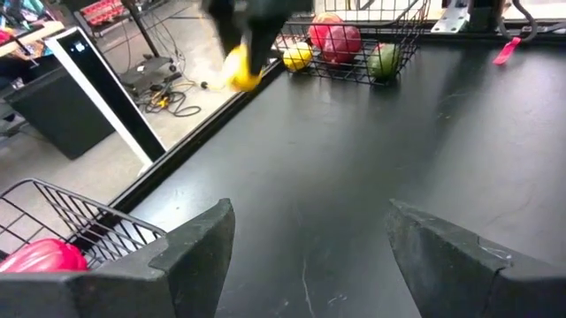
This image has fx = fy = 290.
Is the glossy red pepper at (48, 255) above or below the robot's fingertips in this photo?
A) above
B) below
B

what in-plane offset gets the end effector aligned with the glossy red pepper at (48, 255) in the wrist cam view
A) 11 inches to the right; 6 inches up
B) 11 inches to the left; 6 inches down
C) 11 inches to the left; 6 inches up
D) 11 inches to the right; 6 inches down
B

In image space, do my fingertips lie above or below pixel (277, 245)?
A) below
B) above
B

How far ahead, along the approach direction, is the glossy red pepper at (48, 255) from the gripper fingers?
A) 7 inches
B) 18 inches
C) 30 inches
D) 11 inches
A

